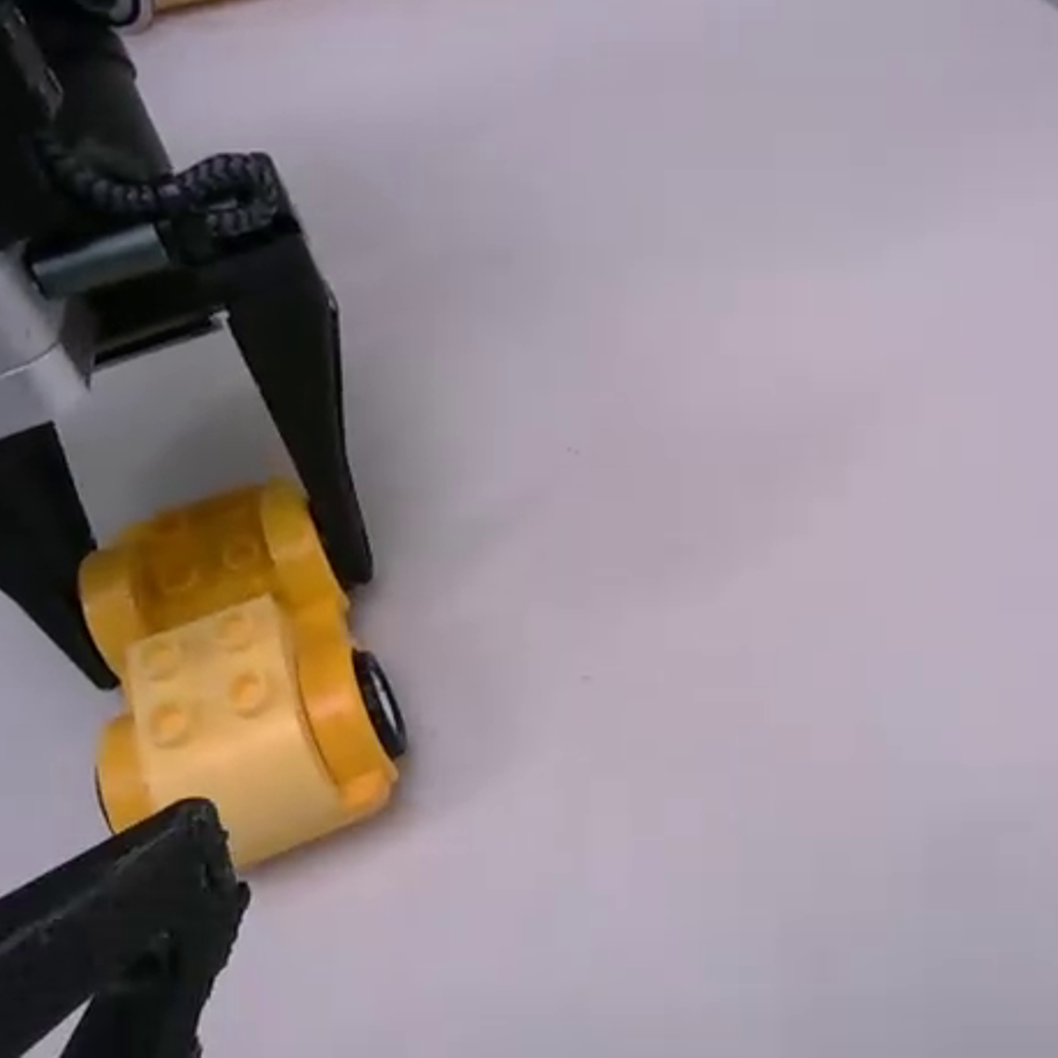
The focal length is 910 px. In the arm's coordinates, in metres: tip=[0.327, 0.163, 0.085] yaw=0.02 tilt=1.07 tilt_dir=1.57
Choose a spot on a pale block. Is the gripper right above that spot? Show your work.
Pale block: pixel (234, 714)
Where the gripper would land: (655, 1005)
Error right in the image ≈ -0.087 m
Error up in the image ≈ 0.049 m
Image right, in the arm's axes = (cos(yaw), sin(yaw)) = (cos(0.02), sin(0.02)) = (1.000, 0.020)
Image up, in the arm's axes = (-sin(yaw), cos(yaw)) = (-0.020, 1.000)
Move = error right * image right + error up * image up = -0.087 * (1.000, 0.020) + 0.049 * (-0.020, 1.000) = (-0.088, 0.047) m
Goal = tip + move = (0.327, 0.163) + (-0.088, 0.047) = (0.239, 0.210) m
Distance to move = sqrt((-0.088)^2 + 0.047^2) = 0.100 m
Lined up (within 0.02 m)? 0.100 >= 0.02, so no
